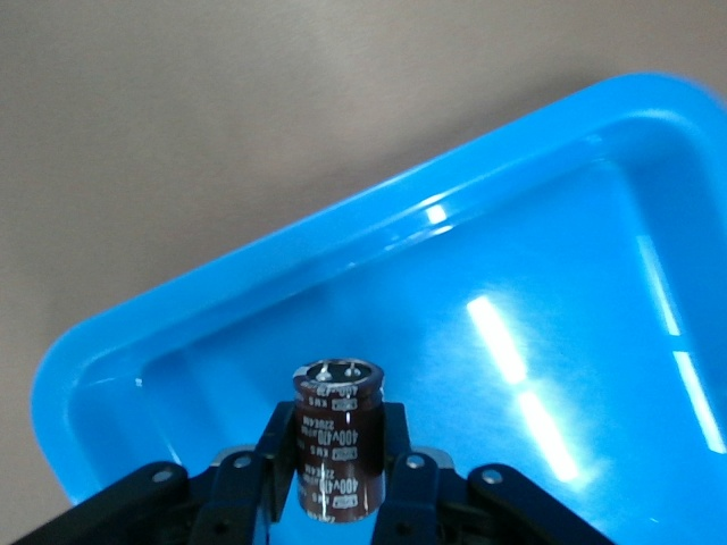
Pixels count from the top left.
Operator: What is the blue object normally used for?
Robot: Holding or carrying items
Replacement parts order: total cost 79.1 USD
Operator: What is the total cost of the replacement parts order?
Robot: The total cost of the order is 79.1 USD.
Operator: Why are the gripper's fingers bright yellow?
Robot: The gripper's fingers are not yellow; they are black.
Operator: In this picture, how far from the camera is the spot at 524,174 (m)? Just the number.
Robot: 0.151
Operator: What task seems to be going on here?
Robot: A gripper is holding a cylindrical part over a blue tray, perhaps to place it there or lift it away.
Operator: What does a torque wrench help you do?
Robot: It helps you tighten a bolt or nut to a specific torque.
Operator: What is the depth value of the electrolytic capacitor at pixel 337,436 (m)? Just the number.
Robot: 0.139
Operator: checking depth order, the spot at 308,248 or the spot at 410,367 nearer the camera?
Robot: spot at 308,248
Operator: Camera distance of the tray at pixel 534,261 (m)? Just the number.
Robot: 0.172
